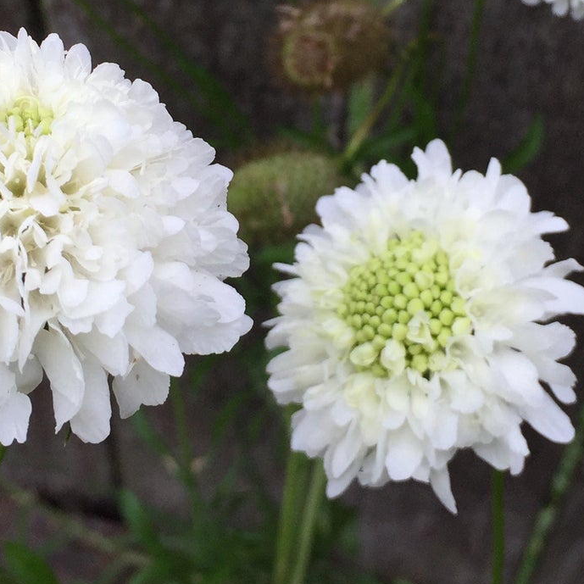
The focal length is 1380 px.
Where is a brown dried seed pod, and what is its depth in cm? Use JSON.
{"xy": [330, 43], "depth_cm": 23.0}
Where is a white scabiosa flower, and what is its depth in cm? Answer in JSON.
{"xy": [9, 247], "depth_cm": 15.4}
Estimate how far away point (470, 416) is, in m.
0.181
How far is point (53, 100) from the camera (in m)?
0.160
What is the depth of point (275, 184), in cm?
22.1
